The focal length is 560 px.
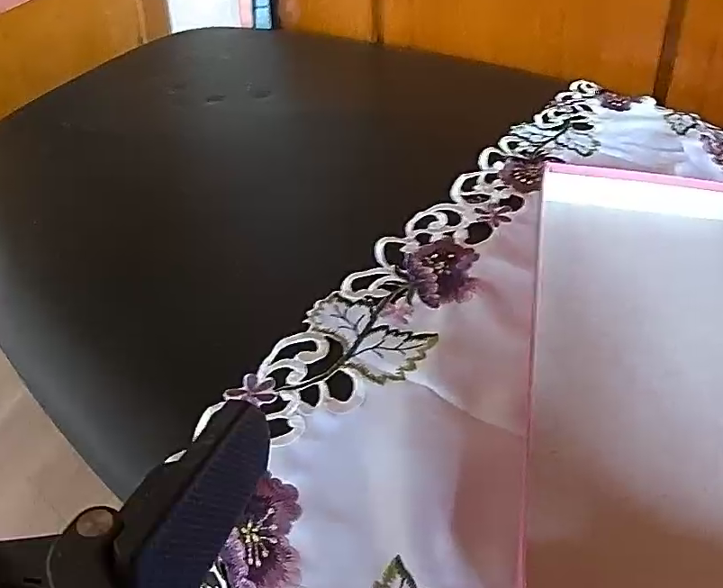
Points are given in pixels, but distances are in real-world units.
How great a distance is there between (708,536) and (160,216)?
409 mm

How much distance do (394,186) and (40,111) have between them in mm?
549

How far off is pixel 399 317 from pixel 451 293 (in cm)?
3.5

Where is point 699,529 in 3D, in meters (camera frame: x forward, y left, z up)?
(0.186, -0.134, -0.104)

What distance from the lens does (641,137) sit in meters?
0.428

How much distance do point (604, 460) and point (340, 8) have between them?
0.692m

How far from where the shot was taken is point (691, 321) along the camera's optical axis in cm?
27.0

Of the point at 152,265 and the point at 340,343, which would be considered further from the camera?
the point at 152,265

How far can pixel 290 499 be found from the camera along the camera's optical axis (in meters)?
0.231

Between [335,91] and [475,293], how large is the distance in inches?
13.17

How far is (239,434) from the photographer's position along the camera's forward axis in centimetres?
10.4

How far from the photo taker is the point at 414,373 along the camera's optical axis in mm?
274

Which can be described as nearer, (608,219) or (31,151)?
(608,219)

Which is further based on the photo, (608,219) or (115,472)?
(608,219)

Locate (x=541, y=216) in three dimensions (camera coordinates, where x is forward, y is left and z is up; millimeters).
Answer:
(320, -109, 47)

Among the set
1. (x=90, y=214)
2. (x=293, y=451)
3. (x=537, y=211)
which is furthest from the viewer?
(x=90, y=214)

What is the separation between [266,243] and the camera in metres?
0.372

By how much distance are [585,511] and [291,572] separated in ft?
0.409

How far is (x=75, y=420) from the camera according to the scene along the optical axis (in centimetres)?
28.8

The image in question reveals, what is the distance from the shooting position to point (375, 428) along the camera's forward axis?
254mm

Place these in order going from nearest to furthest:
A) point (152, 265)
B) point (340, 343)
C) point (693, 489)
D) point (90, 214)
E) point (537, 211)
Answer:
point (693, 489)
point (340, 343)
point (537, 211)
point (152, 265)
point (90, 214)

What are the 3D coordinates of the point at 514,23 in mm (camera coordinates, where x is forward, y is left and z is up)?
(564, -165, 311)

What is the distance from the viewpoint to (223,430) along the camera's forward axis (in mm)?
102
